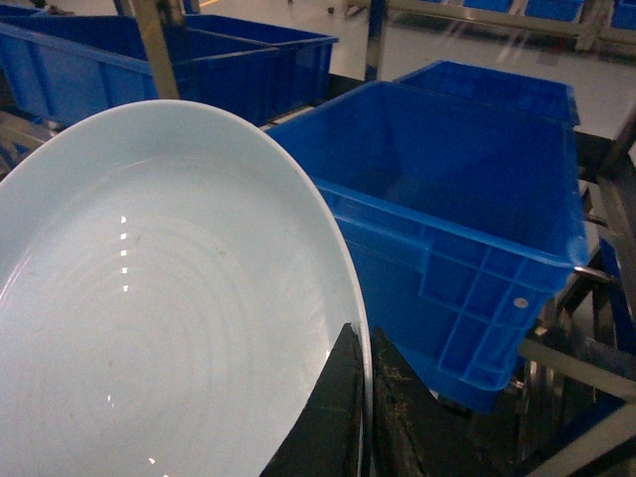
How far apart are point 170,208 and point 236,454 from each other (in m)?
0.082

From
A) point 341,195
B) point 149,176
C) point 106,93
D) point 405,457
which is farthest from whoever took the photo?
point 106,93

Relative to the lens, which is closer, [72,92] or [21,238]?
[21,238]

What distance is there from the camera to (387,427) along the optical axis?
7.4 centimetres

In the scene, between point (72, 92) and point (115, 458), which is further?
point (72, 92)

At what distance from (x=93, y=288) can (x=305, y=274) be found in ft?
0.274

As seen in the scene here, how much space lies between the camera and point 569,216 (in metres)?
0.340

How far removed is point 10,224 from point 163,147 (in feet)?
0.205

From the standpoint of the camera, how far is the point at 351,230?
1.074 feet

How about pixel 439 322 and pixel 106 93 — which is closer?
pixel 439 322

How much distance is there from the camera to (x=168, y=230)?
0.453 feet

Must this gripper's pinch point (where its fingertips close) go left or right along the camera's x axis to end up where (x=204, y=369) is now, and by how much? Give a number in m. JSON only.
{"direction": "left", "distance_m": 0.046}

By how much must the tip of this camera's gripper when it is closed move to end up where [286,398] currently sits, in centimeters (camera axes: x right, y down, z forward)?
(-2.0, 1.8, 0.6)

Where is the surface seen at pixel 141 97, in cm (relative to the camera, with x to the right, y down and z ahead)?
(-30.2, -24.6, 64.5)

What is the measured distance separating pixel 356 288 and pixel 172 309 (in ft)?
0.231

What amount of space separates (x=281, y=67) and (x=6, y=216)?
0.903 meters

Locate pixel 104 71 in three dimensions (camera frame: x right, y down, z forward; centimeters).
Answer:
(-36.7, -29.4, 65.2)

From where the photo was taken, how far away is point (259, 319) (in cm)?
11.8

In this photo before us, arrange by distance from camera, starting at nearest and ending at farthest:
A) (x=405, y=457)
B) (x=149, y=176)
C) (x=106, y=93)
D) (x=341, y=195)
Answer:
1. (x=405, y=457)
2. (x=149, y=176)
3. (x=341, y=195)
4. (x=106, y=93)

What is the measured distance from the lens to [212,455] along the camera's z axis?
10.9 cm

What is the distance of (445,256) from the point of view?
30.6 centimetres

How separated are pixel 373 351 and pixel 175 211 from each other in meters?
0.089

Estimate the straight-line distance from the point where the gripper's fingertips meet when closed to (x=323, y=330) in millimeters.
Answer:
11

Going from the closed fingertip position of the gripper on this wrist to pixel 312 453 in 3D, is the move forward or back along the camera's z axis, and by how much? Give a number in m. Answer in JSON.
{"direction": "back", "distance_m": 0.040}

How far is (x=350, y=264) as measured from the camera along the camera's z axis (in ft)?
0.296

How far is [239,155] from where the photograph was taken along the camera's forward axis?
120 millimetres

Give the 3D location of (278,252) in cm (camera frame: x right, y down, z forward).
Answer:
(-1.4, 0.1, 11.8)
